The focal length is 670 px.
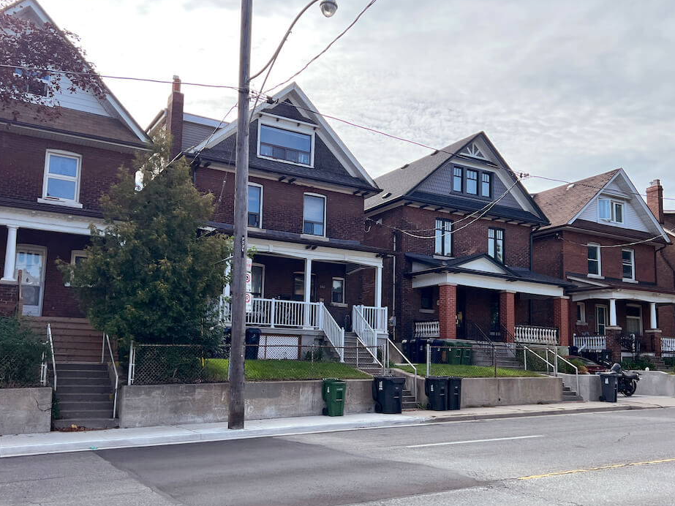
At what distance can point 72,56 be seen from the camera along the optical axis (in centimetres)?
1787

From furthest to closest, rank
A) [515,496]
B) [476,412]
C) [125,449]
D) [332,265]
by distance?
[332,265], [476,412], [125,449], [515,496]

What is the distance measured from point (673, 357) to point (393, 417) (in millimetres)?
21232

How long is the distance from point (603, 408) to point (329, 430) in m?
10.0

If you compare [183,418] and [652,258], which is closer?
[183,418]

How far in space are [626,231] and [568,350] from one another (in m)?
9.12

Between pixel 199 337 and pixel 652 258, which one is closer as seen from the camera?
pixel 199 337

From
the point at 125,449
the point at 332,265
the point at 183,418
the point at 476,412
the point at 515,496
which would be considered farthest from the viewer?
the point at 332,265

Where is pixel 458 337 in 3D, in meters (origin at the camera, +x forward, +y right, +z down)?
(29.87, 5.36, 3.75)

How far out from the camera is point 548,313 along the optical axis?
108ft

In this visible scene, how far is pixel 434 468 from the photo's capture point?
397 inches

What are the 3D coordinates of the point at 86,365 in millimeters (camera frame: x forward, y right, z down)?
(18170, -6725, 3029)

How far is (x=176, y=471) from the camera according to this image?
10148 mm

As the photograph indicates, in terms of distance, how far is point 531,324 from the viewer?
32674 mm

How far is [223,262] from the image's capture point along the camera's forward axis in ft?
55.8

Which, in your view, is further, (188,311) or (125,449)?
(188,311)

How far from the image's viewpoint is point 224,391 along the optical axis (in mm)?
16653

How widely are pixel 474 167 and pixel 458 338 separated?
8.39m

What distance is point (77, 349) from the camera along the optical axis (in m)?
19.4

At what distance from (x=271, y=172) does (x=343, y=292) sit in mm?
5774

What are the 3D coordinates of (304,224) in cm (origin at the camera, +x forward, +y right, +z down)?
(2681, -131, -112)

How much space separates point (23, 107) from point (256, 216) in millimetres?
8665

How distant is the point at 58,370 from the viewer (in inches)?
682
